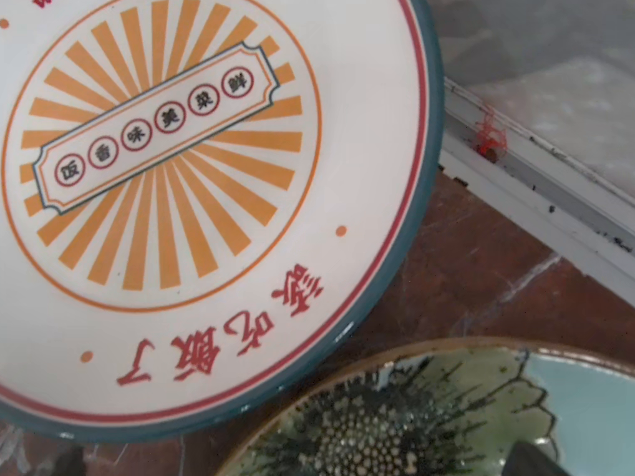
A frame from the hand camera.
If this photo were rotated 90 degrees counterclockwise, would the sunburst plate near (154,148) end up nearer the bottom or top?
Bottom
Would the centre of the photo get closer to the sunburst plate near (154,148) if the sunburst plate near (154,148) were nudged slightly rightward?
Yes
